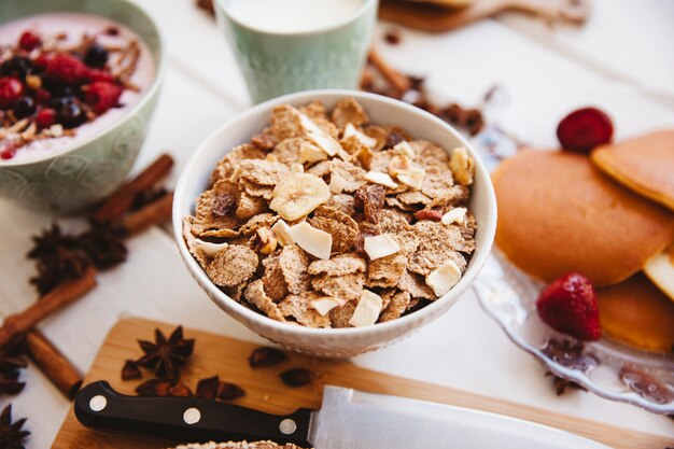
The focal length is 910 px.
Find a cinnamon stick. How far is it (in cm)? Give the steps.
Position in the image: (132, 190)
Opposite edges: (95, 221), (171, 157)
Span in the image = sqrt((171 - 95)^2 + (221 - 157)^2) = 99 px
Actual span: about 5.3 cm
Distance = focal length * actual span / span in the image = 910 * 5.3 / 99 = 48.7 cm
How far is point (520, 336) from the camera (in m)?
0.415
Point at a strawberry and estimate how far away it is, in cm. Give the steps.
Position in the image: (571, 307)
Opposite edges: (552, 282), (597, 339)
Span in the image = sqrt((597 - 552)^2 + (339 - 282)^2) = 73 px
Actual span: about 3.2 cm
Distance = focal length * actual span / span in the image = 910 * 3.2 / 73 = 39.9 cm
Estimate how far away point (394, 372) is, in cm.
41.7
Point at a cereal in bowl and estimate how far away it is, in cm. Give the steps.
Position in the image: (334, 219)
Opposite edges: (183, 225), (474, 216)
Span in the image = sqrt((474 - 183)^2 + (225 - 216)^2) = 291 px
Actual span: about 12.1 cm
Distance = focal length * actual span / span in the image = 910 * 12.1 / 291 = 37.8 cm
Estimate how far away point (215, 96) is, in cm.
54.3
